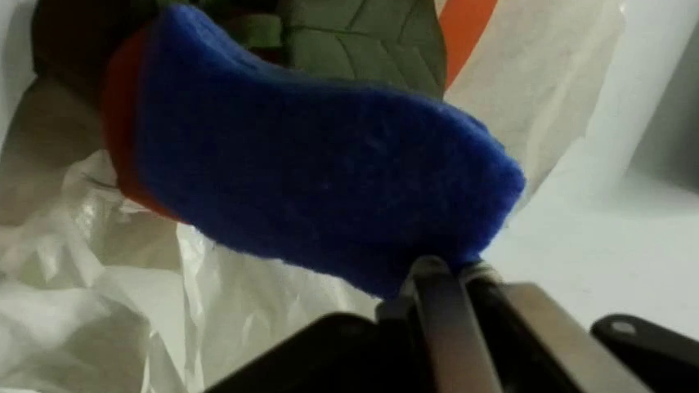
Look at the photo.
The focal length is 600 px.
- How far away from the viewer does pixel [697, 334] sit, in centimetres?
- About 40.4 centimetres.
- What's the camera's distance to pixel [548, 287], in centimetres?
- Close to 36.7 centimetres.
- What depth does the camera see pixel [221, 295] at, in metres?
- The camera is 0.240 metres from pixel [221, 295].
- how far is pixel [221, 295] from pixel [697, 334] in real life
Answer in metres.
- Looks like 0.332 metres.
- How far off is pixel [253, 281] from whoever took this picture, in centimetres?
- Roughly 23.4 centimetres from the viewpoint.
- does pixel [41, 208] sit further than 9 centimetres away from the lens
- yes
